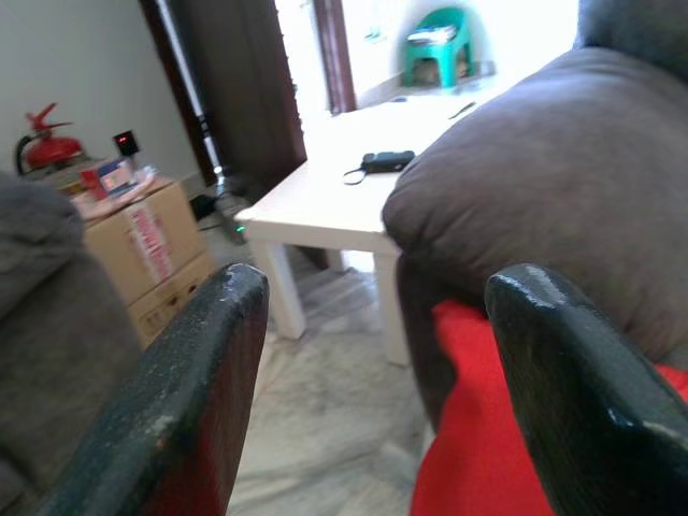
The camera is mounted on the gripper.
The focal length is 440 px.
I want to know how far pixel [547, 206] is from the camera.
roughly 344 mm

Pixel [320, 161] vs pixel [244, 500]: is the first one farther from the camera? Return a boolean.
true

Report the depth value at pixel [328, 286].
roughly 1188 mm

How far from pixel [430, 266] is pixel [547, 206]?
roughly 111 mm

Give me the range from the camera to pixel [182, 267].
roughly 948 mm

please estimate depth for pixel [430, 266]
roughly 400 mm

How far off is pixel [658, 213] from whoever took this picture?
roughly 372 mm

